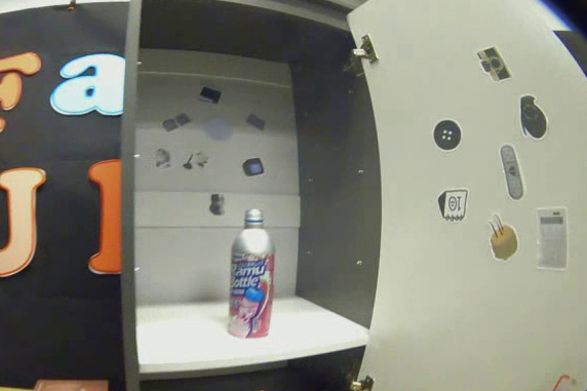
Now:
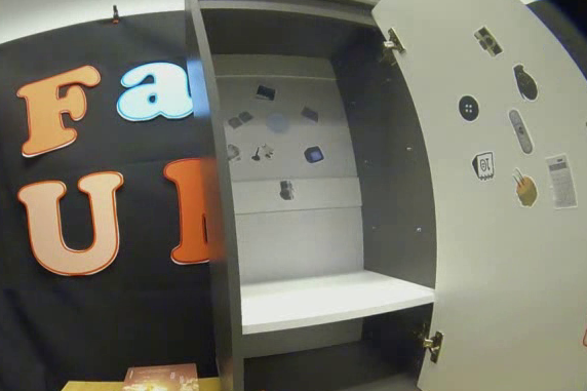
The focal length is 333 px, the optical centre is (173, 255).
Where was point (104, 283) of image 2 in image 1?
[18, 286]
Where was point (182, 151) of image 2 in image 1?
[111, 151]
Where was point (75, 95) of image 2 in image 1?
[10, 83]
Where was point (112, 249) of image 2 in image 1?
[27, 251]
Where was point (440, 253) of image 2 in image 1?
[381, 293]
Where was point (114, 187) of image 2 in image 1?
[35, 184]
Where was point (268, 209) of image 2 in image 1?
[194, 224]
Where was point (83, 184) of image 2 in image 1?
[3, 179]
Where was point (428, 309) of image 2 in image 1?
[359, 351]
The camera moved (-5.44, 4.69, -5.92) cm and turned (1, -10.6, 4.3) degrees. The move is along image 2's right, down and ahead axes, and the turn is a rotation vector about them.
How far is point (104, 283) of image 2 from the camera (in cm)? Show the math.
Match in image 1: (18, 286)
Lens distortion: too large to triangulate
Depth by eye ≈ 92.9 cm
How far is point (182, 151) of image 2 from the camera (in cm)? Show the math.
Match in image 1: (111, 151)
Lens distortion: too large to triangulate
Depth by eye ≈ 88.5 cm
